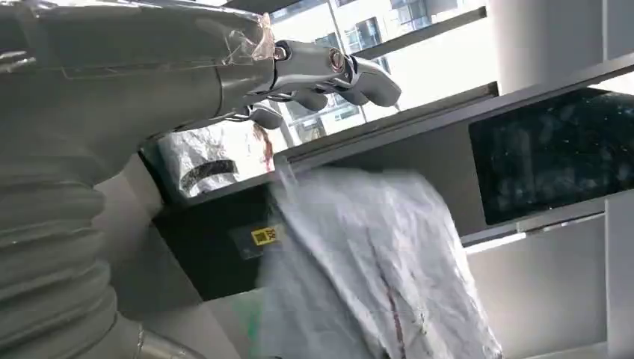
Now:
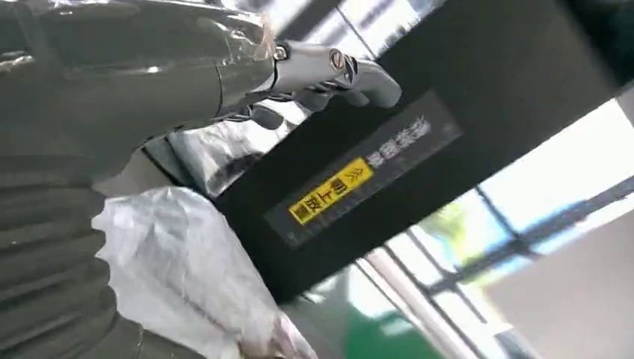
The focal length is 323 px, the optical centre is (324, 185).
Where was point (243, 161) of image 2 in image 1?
[215, 165]
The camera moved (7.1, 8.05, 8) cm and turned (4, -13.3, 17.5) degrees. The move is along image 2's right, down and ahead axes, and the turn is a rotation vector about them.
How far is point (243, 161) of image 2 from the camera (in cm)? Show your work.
Same point in image 1: (215, 165)
Lens distortion: small
With the camera's turn undone = (215, 165) rotated by (-4, 13.3, -17.5) degrees = (295, 209)
Disparity in x = 295 - 243 = 52 px
Pixels from centre = 295 - 324 = -29 px
Depth = (focal length * move right - pixels from centre * move ahead) / disparity = (323 * 7.1 - (-29) * 8) / 52 = (2293.3 - (-232)) / 52 = 2525.3 / 52 = 48.6 cm
